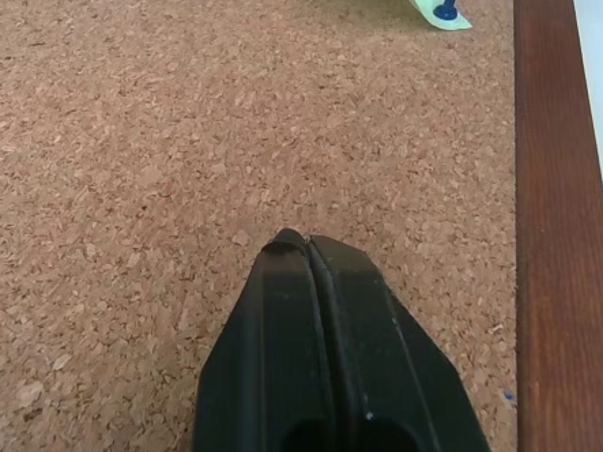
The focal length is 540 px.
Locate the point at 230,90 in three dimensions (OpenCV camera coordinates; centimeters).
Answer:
(-1.9, -3.7, 14.4)

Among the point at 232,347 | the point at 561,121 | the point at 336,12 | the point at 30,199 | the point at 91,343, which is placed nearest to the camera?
the point at 232,347

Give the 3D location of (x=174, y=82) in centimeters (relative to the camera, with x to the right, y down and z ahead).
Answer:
(-3.5, -4.0, 14.6)

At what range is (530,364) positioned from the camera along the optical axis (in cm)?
9.7

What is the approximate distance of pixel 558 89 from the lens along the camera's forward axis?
0.489 ft

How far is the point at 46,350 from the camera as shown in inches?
3.67

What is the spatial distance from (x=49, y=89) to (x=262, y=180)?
6.9 cm

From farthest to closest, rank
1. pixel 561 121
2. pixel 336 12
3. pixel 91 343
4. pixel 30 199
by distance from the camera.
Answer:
pixel 336 12
pixel 561 121
pixel 30 199
pixel 91 343

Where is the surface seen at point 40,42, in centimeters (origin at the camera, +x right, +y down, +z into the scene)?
(-8.0, -5.6, 15.6)

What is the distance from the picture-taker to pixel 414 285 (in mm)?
107

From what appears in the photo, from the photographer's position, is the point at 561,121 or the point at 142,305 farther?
the point at 561,121

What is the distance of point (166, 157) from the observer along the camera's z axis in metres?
0.126

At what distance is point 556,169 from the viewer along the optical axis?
5.05 inches

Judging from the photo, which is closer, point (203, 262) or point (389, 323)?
point (389, 323)

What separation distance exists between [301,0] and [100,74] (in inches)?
2.88

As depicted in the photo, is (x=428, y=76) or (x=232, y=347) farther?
(x=428, y=76)

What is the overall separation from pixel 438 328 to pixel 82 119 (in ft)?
0.327

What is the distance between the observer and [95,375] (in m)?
0.091

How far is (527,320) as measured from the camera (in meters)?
0.103

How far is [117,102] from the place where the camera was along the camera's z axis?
0.456 feet

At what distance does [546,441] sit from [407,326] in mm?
33

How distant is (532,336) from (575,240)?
0.027 m
